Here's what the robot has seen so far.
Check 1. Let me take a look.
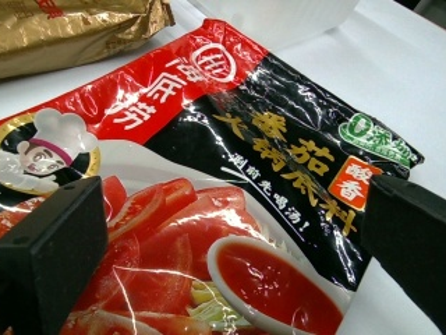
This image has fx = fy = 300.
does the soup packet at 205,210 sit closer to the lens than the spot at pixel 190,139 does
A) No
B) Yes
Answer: B) Yes
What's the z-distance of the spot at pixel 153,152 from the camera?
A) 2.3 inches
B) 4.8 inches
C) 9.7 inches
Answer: B) 4.8 inches
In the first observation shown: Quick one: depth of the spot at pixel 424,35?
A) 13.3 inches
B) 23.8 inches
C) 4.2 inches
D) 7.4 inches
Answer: A) 13.3 inches
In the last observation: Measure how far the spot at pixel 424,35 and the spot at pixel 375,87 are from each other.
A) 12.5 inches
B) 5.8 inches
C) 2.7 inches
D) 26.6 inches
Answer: B) 5.8 inches
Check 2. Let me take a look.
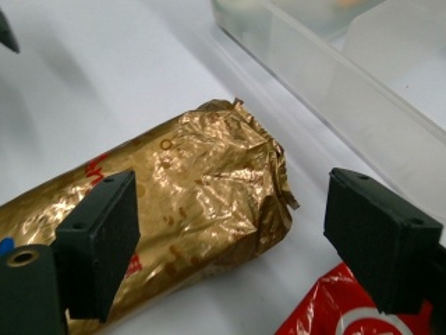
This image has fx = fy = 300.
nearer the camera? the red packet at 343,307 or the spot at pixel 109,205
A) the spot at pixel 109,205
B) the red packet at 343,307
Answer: A) the spot at pixel 109,205
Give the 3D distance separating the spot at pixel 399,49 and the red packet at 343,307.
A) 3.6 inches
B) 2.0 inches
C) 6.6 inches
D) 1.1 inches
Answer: C) 6.6 inches
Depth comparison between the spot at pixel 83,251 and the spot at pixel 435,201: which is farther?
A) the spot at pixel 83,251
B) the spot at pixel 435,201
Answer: B) the spot at pixel 435,201
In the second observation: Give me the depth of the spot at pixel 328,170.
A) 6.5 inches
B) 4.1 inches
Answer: A) 6.5 inches
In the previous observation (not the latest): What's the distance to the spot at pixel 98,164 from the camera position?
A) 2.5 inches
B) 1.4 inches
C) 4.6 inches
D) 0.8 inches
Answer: C) 4.6 inches
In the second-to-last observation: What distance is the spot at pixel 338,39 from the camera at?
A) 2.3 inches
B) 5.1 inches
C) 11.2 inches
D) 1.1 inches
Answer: C) 11.2 inches
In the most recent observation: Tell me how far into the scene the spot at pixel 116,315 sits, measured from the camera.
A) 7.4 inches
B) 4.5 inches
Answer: B) 4.5 inches
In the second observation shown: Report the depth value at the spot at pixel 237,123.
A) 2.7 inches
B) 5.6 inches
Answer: B) 5.6 inches
